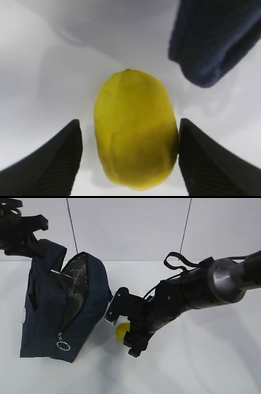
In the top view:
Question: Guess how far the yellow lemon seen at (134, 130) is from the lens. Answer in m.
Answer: Depth: 0.102 m.

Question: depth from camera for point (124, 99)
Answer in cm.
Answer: Maybe 10.4 cm.

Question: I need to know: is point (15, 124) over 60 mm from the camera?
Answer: Yep

